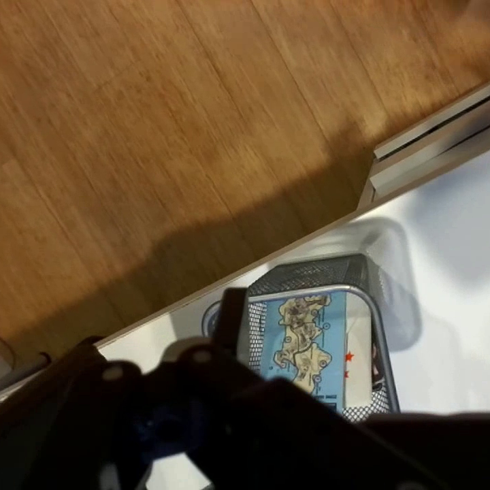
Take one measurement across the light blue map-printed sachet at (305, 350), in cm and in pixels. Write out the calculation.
Real size ≈ 5.3 cm
Edges: (262, 349), (344, 352)
Apparent size = √((344 − 262)² + (352 − 349)²) = 82 px
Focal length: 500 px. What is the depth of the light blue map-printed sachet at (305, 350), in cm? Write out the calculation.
Depth = focal length × real size / apparent size = 500 × 5.3 / 82 = 32.3 cm
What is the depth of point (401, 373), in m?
0.372
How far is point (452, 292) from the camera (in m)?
0.349
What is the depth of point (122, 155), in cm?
120.8
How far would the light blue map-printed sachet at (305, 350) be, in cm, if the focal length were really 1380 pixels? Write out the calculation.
Depth = focal length × real size / apparent size = 1380 × 5.3 / 82 = 89.2 cm
